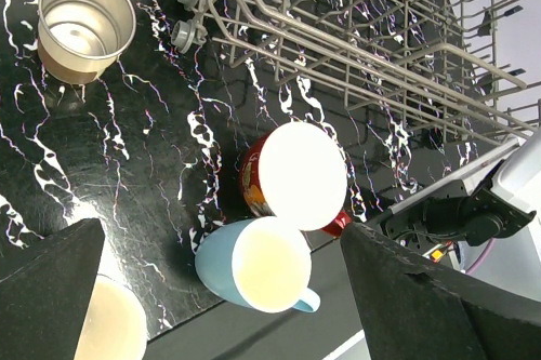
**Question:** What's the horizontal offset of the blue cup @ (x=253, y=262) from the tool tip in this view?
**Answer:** Right by 2.5 cm.

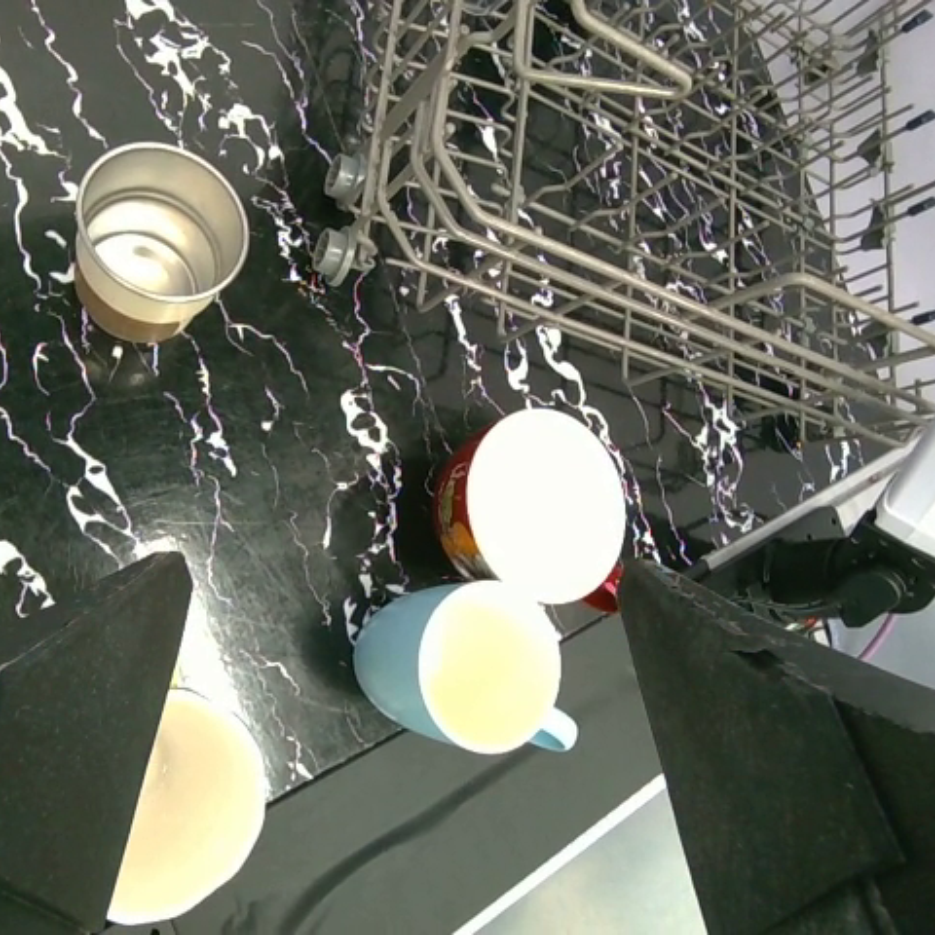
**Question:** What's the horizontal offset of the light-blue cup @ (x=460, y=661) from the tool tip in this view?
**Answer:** Right by 2.5 cm.

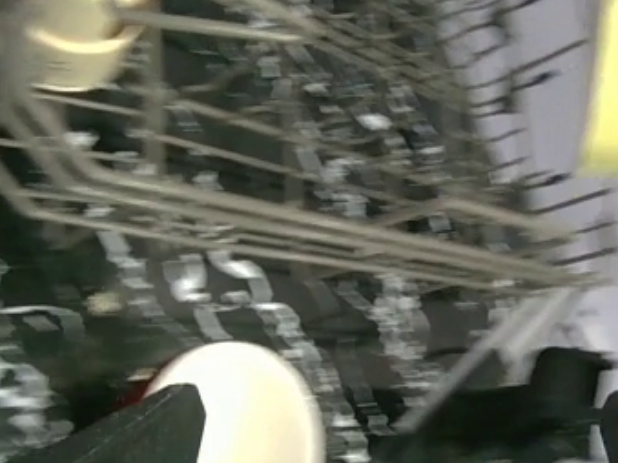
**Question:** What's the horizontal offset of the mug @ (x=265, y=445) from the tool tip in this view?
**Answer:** Left by 7.9 cm.

